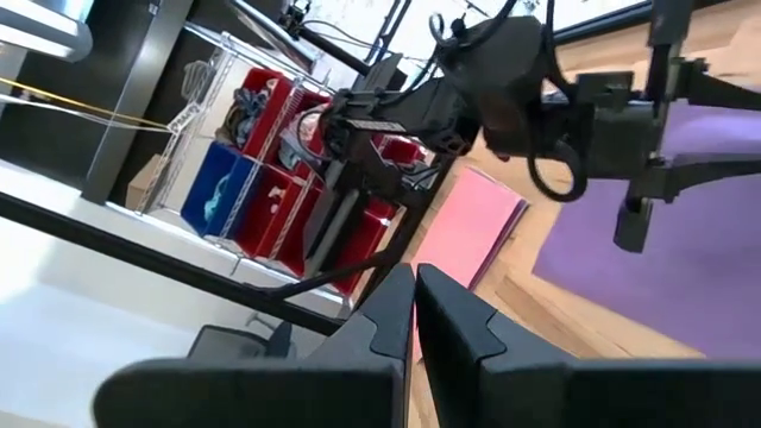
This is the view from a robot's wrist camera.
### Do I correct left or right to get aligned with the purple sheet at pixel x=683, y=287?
Right.

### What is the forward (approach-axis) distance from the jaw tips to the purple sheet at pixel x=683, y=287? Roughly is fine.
Approx. 18 cm.

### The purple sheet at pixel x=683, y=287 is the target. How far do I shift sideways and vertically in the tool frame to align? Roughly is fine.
24 cm to the right and 11 cm down.

